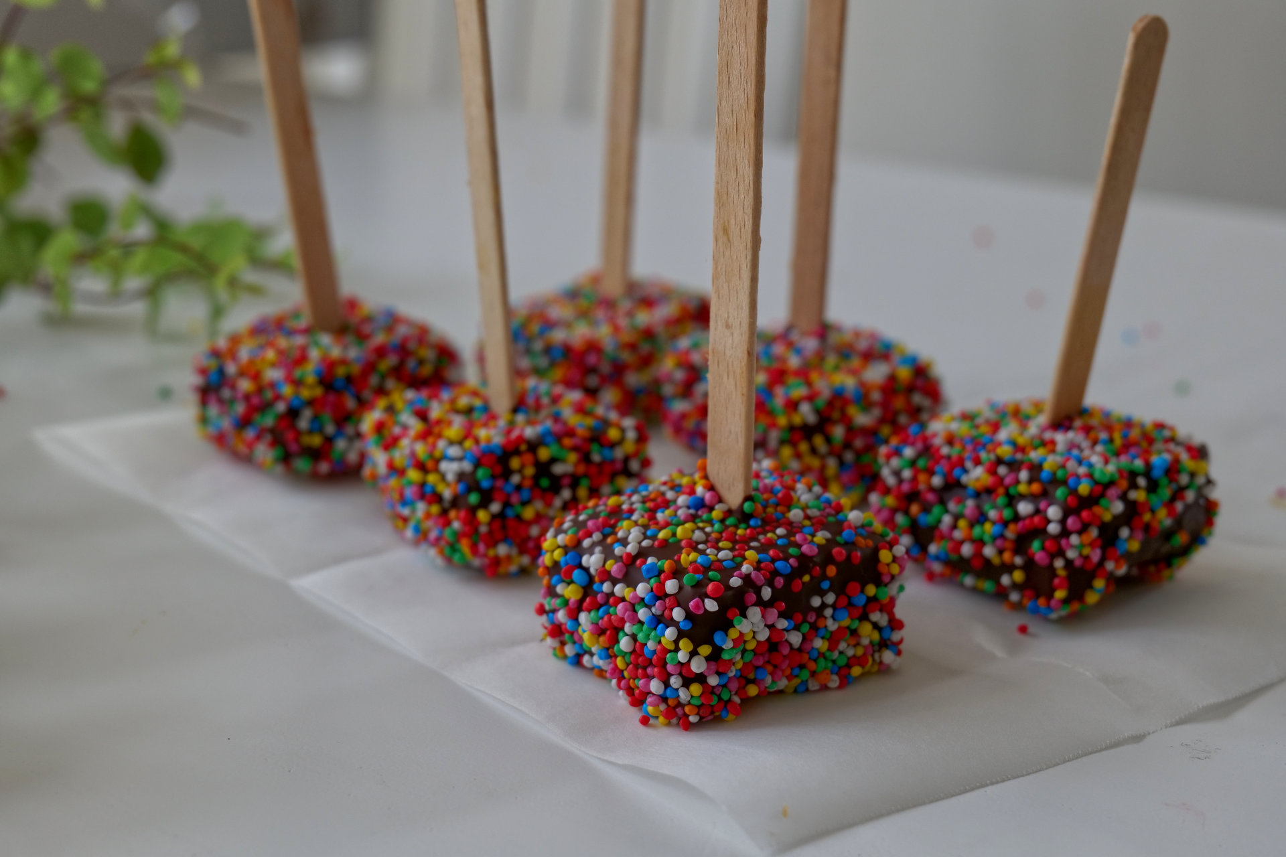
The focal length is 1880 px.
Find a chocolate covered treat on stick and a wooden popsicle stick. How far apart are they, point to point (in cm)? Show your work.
Chocolate covered treat on stick: pixel (1057, 452), depth: about 35.0 cm
Wooden popsicle stick: pixel (1108, 216), depth: about 35.2 cm
Gap in the image plane: about 4.5 cm
Depth gap = 35.2 - 35.0 = 0.2 cm
Total distance = sqrt(gap in the image plane^2 + depth gap^2) = sqrt(4.5^2 + 0.2^2) = 4.5 cm
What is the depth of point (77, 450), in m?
0.430
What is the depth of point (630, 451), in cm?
37.7
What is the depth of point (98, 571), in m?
0.374
